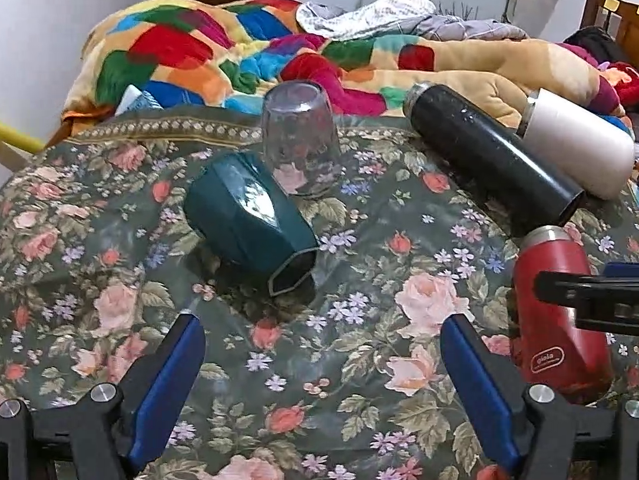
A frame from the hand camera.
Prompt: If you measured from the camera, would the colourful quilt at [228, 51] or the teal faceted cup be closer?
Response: teal faceted cup

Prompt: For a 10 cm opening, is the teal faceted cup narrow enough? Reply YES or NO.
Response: YES

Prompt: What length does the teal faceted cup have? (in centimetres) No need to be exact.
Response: 11

